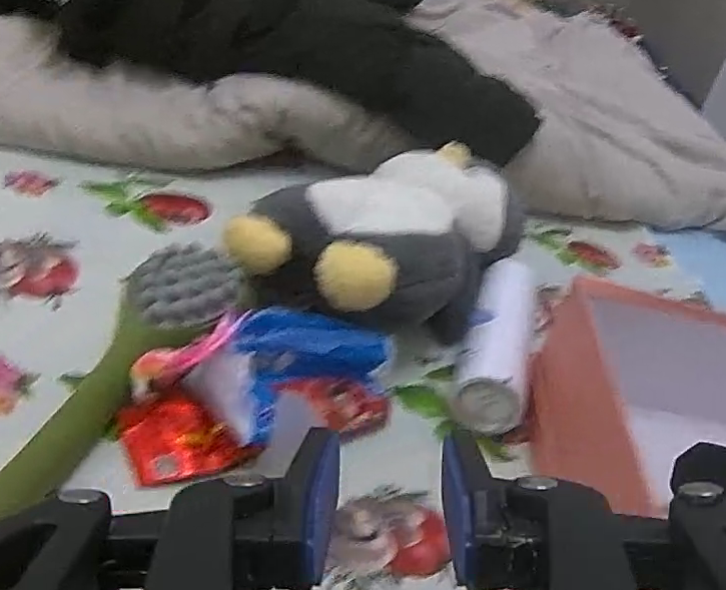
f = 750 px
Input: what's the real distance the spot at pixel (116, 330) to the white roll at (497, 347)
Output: 11.6 in
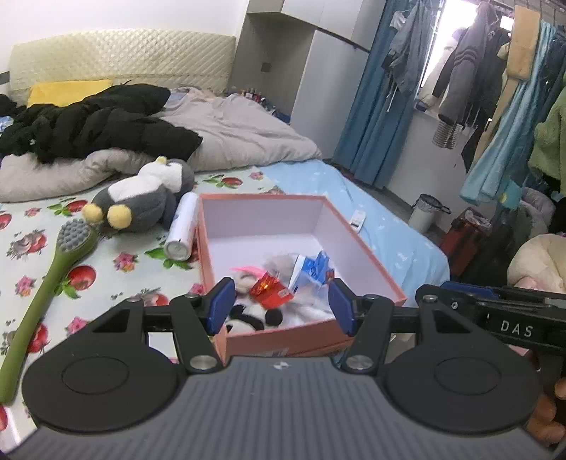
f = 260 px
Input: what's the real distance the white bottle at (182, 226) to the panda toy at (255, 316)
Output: 10.3 in
